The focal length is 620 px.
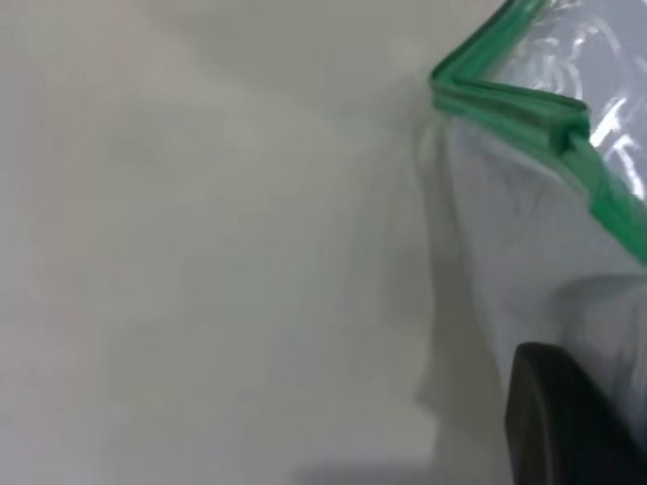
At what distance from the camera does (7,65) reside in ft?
0.90

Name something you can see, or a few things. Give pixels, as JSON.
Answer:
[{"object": "green zipper", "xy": [526, 106]}]

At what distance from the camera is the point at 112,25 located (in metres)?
0.28

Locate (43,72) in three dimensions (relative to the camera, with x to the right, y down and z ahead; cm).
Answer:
(-12.4, -7.7, 27.1)

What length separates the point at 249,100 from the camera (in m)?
0.27

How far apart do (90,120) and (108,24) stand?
0.167 ft

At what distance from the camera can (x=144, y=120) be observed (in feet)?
0.86

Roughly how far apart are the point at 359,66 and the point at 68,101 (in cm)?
12.5

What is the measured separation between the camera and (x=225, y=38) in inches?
10.85

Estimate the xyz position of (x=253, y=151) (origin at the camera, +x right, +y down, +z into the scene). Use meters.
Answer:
(-0.032, -0.041, 0.258)

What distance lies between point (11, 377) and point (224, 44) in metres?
0.16

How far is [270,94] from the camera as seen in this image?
0.871 ft

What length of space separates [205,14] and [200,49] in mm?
19

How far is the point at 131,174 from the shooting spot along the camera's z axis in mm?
255

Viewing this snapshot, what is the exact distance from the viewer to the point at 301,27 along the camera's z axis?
10.89 inches
